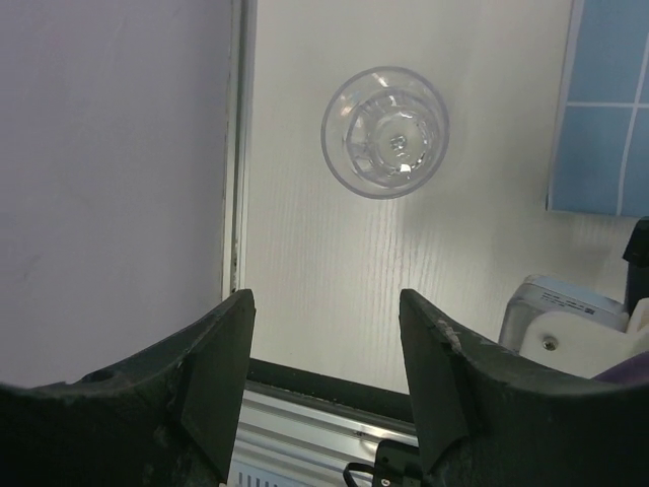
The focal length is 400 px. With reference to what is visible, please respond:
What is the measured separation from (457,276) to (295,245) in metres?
0.15

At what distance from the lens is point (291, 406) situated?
0.41 metres

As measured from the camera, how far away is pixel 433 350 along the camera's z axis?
0.317 ft

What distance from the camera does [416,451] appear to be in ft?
1.22

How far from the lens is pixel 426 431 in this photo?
106 mm

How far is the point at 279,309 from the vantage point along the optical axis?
0.40m

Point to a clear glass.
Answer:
[385, 132]

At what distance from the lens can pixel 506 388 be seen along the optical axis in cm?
5.9

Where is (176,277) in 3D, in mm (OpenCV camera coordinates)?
(-153, 35, 394)

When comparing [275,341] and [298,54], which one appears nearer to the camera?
[298,54]

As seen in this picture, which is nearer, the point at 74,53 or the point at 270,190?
the point at 74,53

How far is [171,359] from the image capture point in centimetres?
8.2

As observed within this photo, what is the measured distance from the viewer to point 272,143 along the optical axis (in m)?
0.37

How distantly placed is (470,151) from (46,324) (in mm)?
342

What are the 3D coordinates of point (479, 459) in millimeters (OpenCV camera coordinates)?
(26, 38, 69)

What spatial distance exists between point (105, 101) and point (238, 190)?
0.15 meters

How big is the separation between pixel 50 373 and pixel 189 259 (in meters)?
0.16
